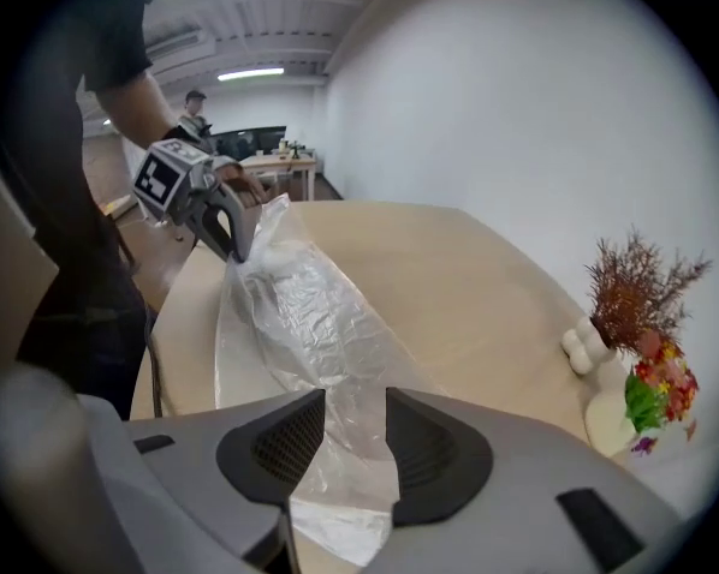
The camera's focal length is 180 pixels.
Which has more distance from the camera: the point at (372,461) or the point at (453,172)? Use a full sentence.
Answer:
Of the point at (453,172) and the point at (372,461), the camera is farther from the point at (453,172).
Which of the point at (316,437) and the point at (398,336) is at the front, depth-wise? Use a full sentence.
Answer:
Out of the point at (316,437) and the point at (398,336), closest to the camera is the point at (316,437).
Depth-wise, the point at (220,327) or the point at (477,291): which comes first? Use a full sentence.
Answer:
Of the point at (220,327) and the point at (477,291), the camera is closer to the point at (220,327).
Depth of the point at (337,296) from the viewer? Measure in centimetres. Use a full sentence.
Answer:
In camera coordinates, the point at (337,296) has a depth of 26.2 cm.
